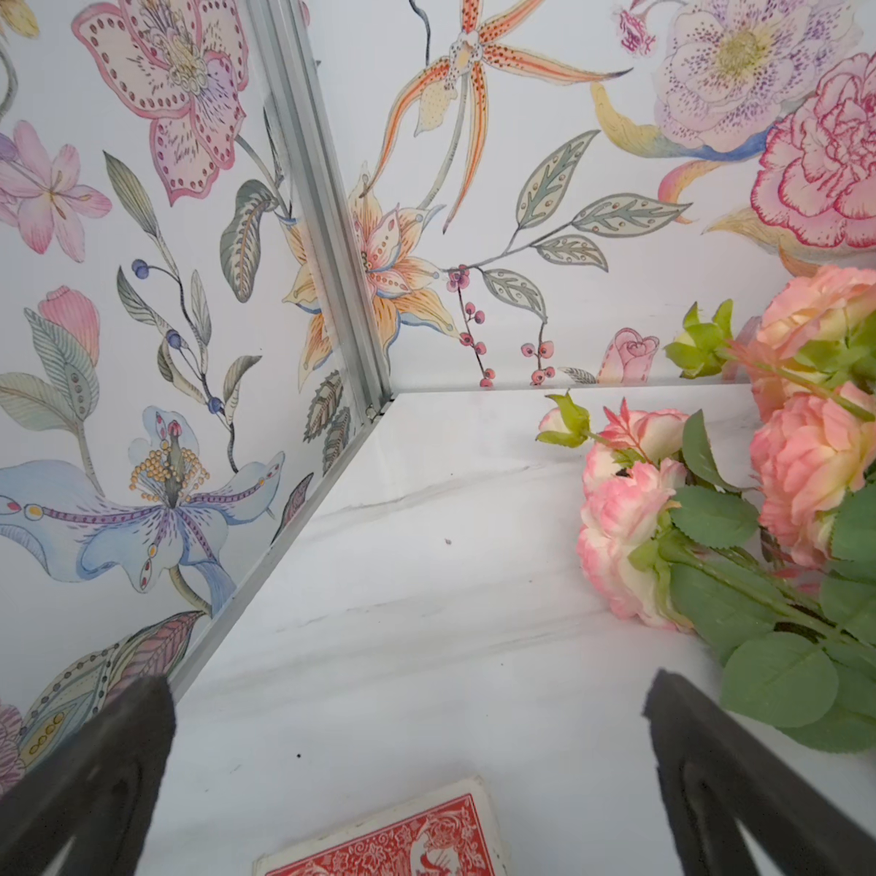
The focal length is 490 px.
**Question:** Give me the range from the camera to the red-backed playing card at pixel [385, 835]. Report lengths in mm. Leave out the unit.
**Answer:** 180

**Question:** Looking through the gripper camera, what's the vertical distance between the gripper's aim line and the red-backed playing card at pixel [385, 835]? Report lengths in mm. Leave out the unit. Use signs: + is down.
**Answer:** +118

